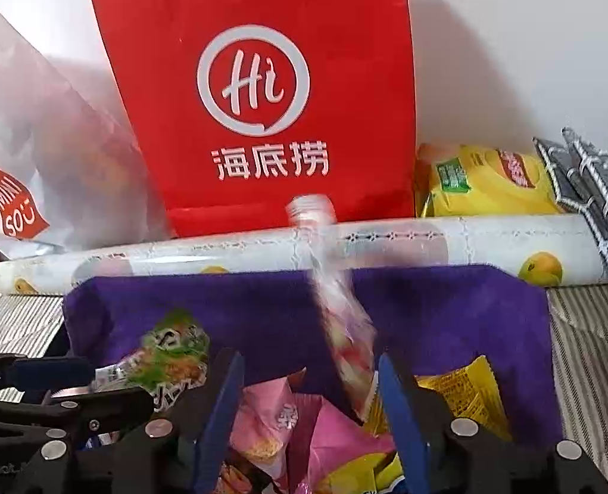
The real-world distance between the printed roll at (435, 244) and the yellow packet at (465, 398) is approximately 13 cm.
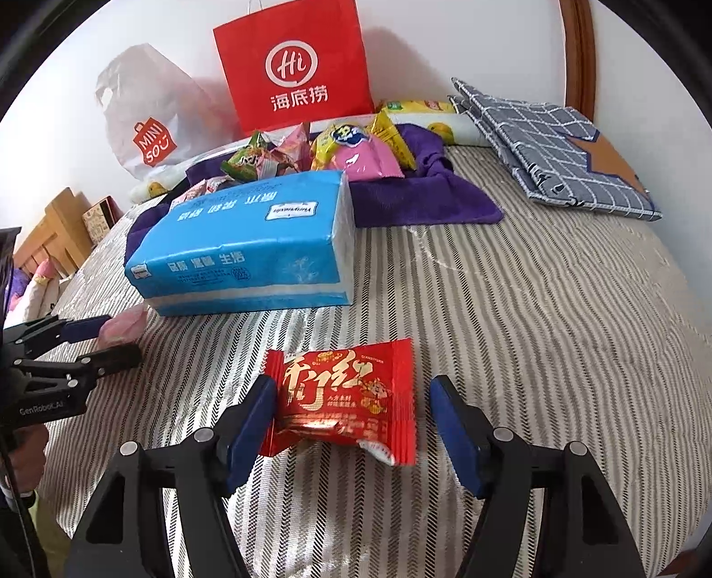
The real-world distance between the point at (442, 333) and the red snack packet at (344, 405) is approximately 7 cm.
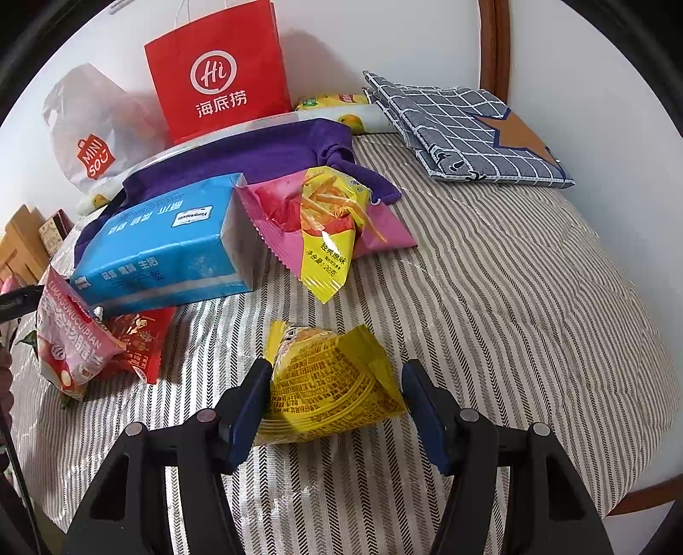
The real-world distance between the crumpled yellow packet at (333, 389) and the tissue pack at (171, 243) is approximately 12 cm.
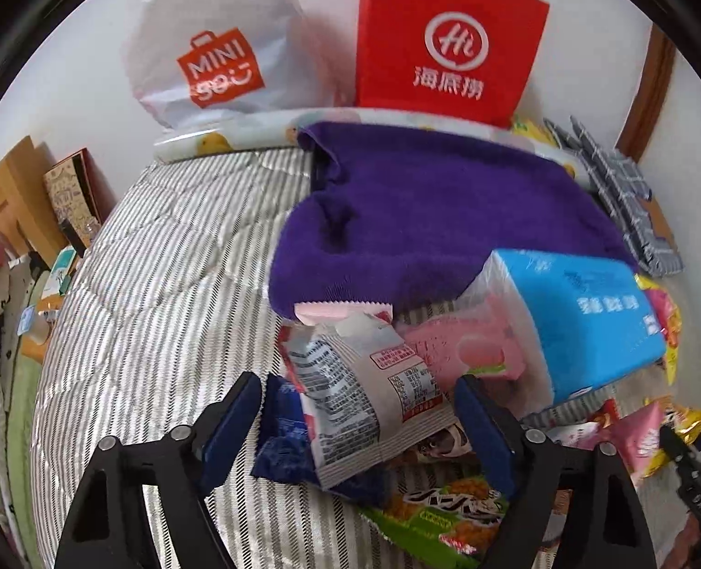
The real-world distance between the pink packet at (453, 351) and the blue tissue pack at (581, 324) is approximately 7 cm.
